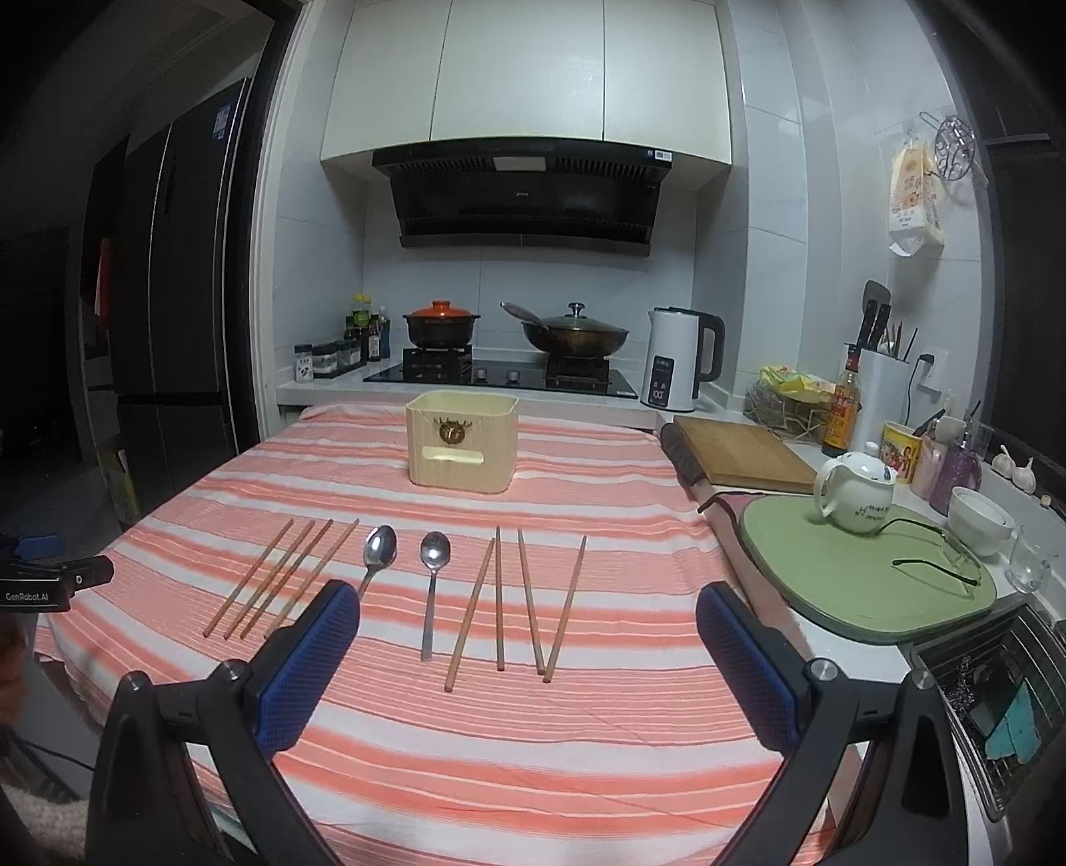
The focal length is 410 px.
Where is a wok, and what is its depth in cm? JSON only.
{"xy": [575, 335], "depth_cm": 106.9}
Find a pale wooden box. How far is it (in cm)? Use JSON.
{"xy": [460, 434], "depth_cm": 59.5}
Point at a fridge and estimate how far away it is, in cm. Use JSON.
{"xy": [183, 386], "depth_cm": 98.2}
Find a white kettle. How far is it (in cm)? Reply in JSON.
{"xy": [853, 485], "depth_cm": 37.4}
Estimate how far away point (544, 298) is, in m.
1.42
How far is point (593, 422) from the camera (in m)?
0.96
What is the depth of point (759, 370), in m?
0.96
